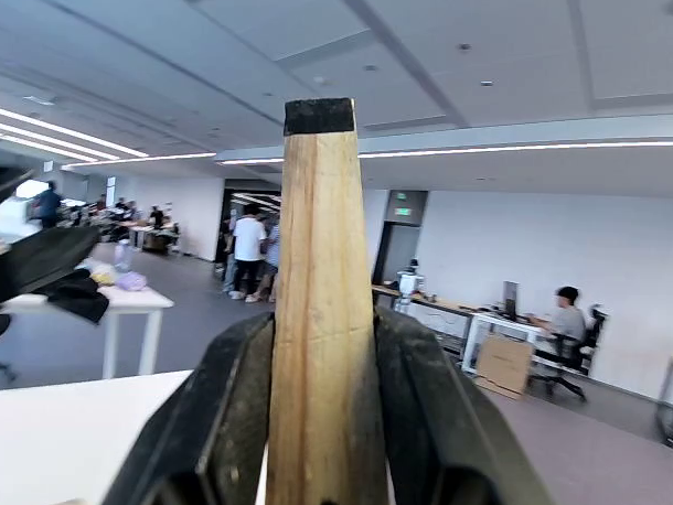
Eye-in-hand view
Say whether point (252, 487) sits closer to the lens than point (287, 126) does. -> Yep.
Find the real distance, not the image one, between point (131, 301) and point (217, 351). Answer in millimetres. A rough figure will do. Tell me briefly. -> Around 1430mm.
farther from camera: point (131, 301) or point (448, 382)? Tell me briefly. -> Point (131, 301) is the more distant one.
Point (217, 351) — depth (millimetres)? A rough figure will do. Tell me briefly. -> It's roughly 75mm from the lens.
